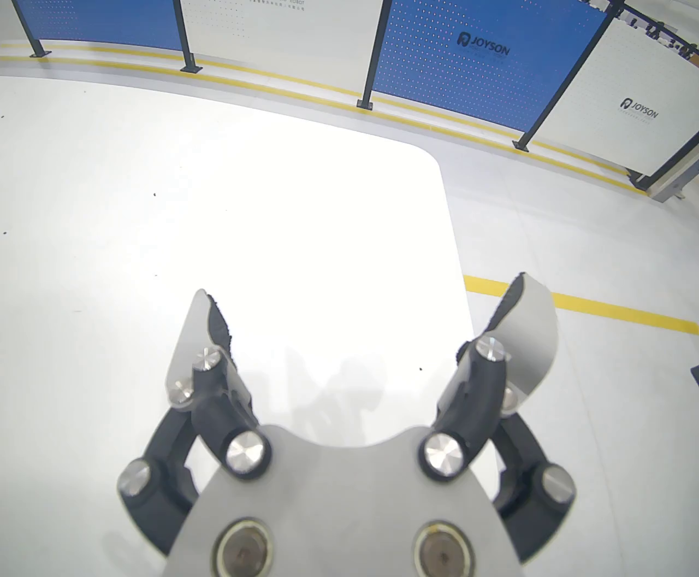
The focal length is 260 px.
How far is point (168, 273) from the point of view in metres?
0.23

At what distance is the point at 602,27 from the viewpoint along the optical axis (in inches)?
54.67

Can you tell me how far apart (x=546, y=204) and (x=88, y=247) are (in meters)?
2.29

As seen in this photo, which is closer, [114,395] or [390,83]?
[114,395]

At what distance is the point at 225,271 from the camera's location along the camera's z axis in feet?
0.78

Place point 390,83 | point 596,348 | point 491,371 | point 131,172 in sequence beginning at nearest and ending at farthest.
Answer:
point 491,371 → point 131,172 → point 596,348 → point 390,83

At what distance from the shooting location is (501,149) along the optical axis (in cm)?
207.7

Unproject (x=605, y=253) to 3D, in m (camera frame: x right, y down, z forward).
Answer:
(1.654, -0.151, 1.605)

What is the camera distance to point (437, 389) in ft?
0.68

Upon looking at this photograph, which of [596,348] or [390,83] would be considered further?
[390,83]

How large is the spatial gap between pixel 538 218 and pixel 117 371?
2.08 m

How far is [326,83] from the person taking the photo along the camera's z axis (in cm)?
197.9

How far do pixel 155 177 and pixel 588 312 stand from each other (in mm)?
1807

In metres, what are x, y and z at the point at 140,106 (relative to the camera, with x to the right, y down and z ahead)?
(-0.302, -0.245, 0.353)

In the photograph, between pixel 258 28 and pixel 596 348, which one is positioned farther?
pixel 258 28

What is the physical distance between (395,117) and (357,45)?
0.54 meters

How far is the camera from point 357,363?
0.21 m

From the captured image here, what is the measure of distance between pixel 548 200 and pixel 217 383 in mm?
2318

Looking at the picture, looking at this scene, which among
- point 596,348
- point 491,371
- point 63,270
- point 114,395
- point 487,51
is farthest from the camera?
point 487,51

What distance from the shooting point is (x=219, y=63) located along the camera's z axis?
1.94 m

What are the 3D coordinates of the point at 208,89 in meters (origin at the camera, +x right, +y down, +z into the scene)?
(-0.990, -1.315, 1.756)

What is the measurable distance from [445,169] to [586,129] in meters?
1.31

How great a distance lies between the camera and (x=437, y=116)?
2.13 m
